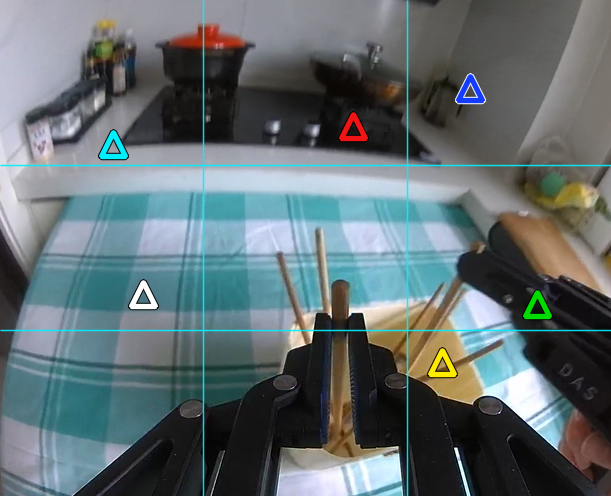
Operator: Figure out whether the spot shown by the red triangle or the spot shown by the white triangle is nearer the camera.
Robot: the spot shown by the white triangle
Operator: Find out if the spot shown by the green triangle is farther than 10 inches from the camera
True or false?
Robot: false
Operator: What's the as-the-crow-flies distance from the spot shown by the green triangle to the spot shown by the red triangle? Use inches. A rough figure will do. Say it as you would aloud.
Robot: twenty-eight inches
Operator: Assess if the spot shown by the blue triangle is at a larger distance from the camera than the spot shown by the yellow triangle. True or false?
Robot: true
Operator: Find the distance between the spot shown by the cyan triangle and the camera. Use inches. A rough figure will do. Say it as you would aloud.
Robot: twenty inches
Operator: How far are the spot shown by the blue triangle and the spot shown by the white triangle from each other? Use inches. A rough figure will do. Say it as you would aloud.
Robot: forty-four inches
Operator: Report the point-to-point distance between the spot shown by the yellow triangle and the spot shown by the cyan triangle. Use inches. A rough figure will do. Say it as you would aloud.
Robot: twenty-seven inches
